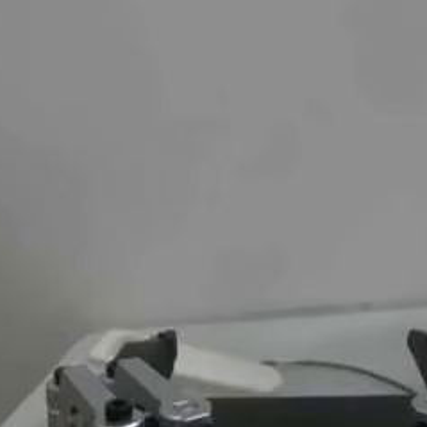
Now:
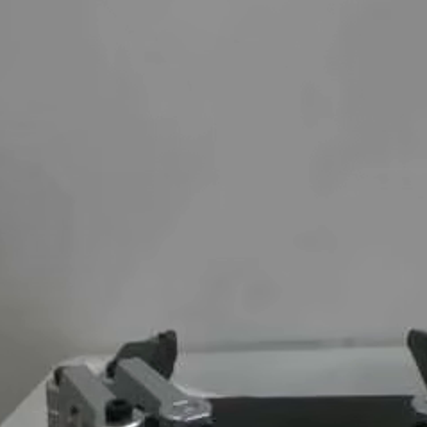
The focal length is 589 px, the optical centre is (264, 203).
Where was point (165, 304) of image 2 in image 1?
[180, 277]
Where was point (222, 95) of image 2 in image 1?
[228, 64]
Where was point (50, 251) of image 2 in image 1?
[63, 229]
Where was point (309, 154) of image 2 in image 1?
[318, 120]
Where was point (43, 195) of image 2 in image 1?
[53, 173]
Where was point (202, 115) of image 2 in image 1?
[209, 85]
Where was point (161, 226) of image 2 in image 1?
[172, 199]
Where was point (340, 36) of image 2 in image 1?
out of view
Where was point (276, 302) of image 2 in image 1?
[290, 271]
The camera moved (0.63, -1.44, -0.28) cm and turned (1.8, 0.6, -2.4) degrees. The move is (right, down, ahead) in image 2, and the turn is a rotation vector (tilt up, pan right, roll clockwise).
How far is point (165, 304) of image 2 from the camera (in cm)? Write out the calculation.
In image 1: (180, 277)
Lens distortion: small
With the camera's turn undone = (180, 277) rotated by (-1.8, -0.6, 2.4) degrees = (170, 292)
Shift in y = 292 − 304 = -12 px
Pixels from centre = 292 − 203 = 89 px
Depth = (focal length × move down − pixels from centre × move ahead) ÷ shift = (589 × (-1.44) − 89 × (-0.28)) ÷ (-12) = (-848.16 − (-24.92)) ÷ (-12) = -823.24 ÷ (-12) = 68.6 cm
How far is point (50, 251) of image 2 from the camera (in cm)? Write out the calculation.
In image 1: (63, 229)
Lens distortion: small
With the camera's turn undone = (63, 229) rotated by (-1.8, -0.6, 2.4) degrees = (54, 239)
Shift in y = 239 − 251 = -12 px
Pixels from centre = 239 − 203 = 36 px
Depth = (focal length × move down − pixels from centre × move ahead) ÷ shift = (589 × (-1.44) − 36 × (-0.28)) ÷ (-12) = (-848.16 − (-10.08)) ÷ (-12) = -838.08 ÷ (-12) = 69.8 cm
